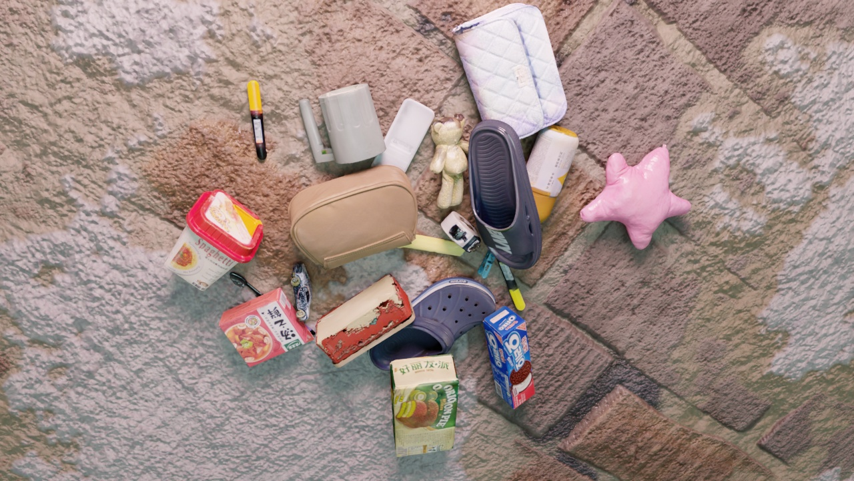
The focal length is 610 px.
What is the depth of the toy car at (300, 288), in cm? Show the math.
Endpoints: (297, 262), (306, 320)
Real size ≈ 10.1 cm
Apparent size = √((306 − 297)² + (320 − 262)²) = 59 px
Depth = focal length × real size / apparent size = 610 × 10.1 / 59 = 104.4 cm
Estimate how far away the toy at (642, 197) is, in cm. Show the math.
Endpoints: (582, 219), (665, 145)
Real size ≈ 19.3 cm
Apparent size = √((665 − 582)² + (219 − 145)²) = 111 px
Depth = focal length × real size / apparent size = 610 × 19.3 / 111 = 106.1 cm
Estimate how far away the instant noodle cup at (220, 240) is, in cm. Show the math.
Endpoints: (241, 203), (188, 282)
Real size ≈ 15.1 cm
Apparent size = √((241 − 188)² + (282 − 203)²) = 95 px
Depth = focal length × real size / apparent size = 610 × 15.1 / 95 = 97.0 cm
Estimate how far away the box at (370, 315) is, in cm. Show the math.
Endpoints: (321, 349), (406, 293)
Real size ≈ 17.7 cm
Apparent size = √((406 − 321)² + (349 − 293)²) = 102 px
Depth = focal length × real size / apparent size = 610 × 17.7 / 102 = 105.9 cm
